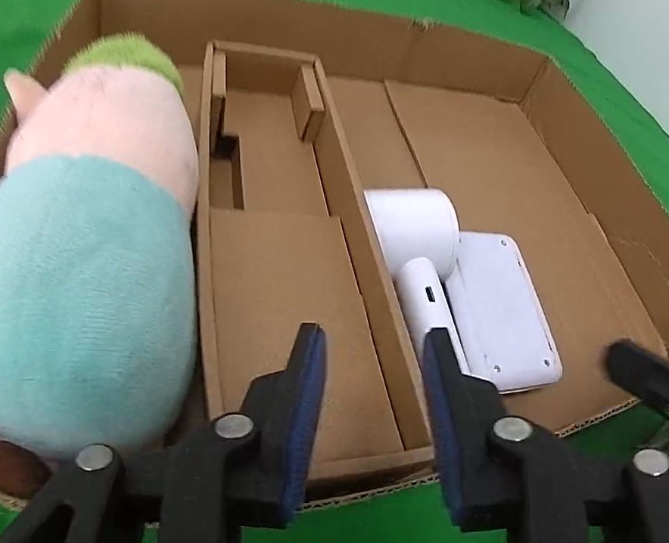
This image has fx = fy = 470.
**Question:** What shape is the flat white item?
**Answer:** Rectangular with rounded corners

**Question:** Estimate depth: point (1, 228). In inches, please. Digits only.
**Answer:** 4.6

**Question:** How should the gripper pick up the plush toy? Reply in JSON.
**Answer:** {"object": "plush toy", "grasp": "close the jaws around its soft body", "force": "gentle", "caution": "avoid catching the cardboard divider beside it"}

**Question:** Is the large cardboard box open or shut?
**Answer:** The large cardboard box is open at the top.

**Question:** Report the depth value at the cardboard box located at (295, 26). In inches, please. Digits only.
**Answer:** 13.8

